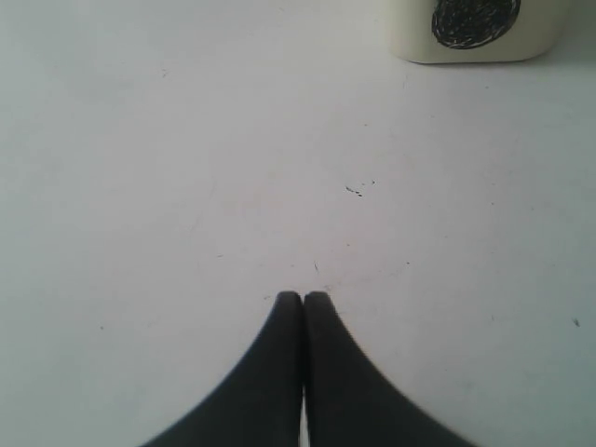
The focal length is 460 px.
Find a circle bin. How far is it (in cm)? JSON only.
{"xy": [475, 28], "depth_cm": 38.3}
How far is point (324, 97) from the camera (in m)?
0.41
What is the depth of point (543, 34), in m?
0.39
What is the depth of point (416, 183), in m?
0.32
